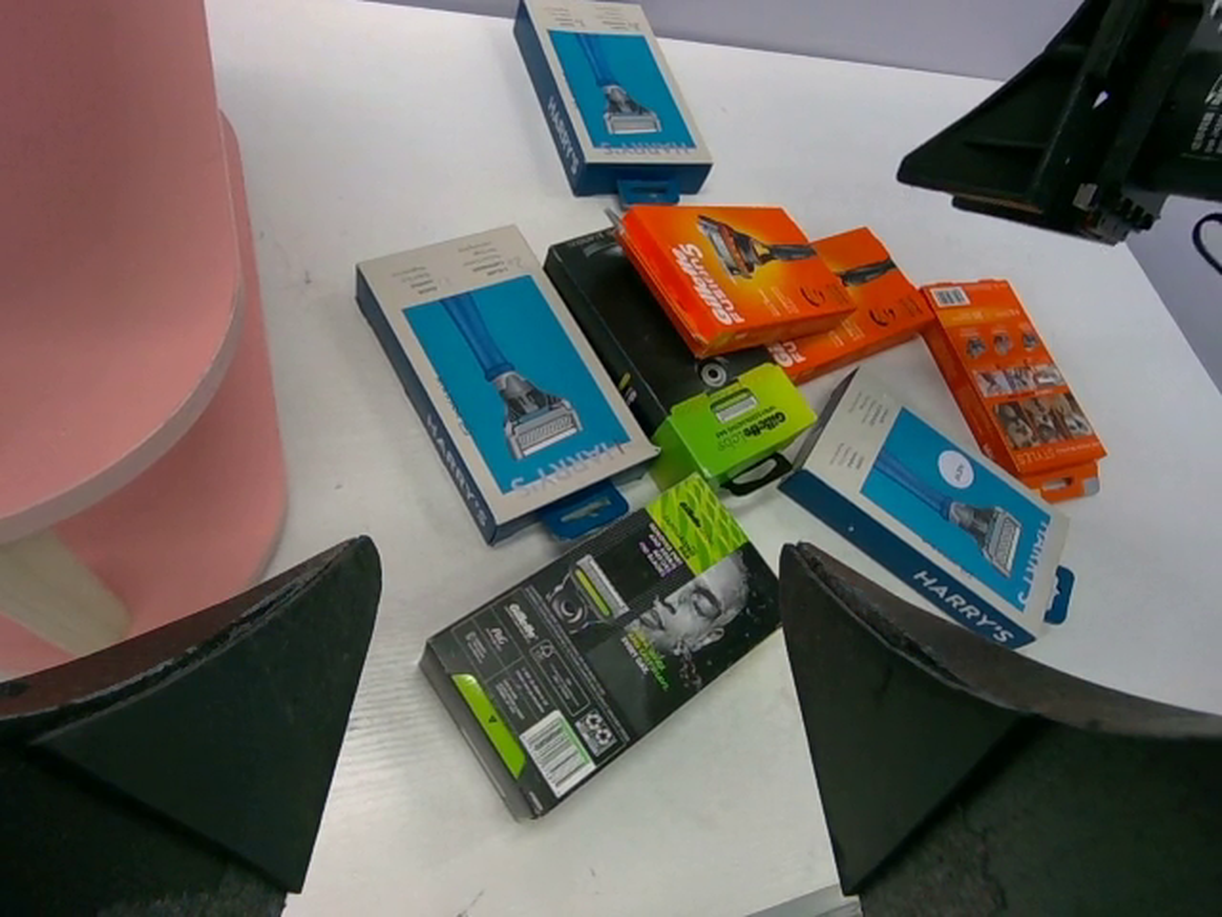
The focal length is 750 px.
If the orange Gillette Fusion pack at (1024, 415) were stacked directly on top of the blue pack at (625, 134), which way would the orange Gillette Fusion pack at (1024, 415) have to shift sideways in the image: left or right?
left
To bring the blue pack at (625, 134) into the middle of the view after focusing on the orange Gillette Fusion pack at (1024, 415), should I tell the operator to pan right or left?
left
